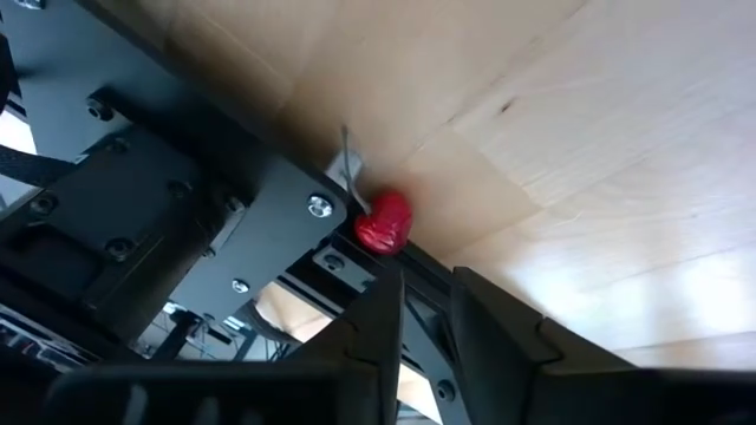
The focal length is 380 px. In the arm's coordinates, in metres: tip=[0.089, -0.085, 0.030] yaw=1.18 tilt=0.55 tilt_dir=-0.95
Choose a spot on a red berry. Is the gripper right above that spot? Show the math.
Red berry: at (384, 222)
Going straight down, the gripper lands at: (448, 178)
Gap right in the picture ≈ -0.021 m
Gap up in the picture ≈ -0.017 m
Picture right, in the arm's axes = (cos(yaw), sin(yaw)) = (cos(1.18), sin(1.18)) = (0.381, 0.925)
Picture up, in the arm's axes = (-sin(yaw), cos(yaw)) = (-0.925, 0.381)
Move = gap right × picture right + gap up × picture up = -0.021 × (0.381, 0.925) + (-0.017) × (-0.925, 0.381) = (0.008, -0.026) m
Target = tip + move = (0.089, -0.085) + (0.008, -0.026) = (0.097, -0.111) m
Length of the move = √(0.008² + (-0.026)²) = 0.027 m
Lined up (within 0.02 m)? 0.027 ≥ 0.02, so no
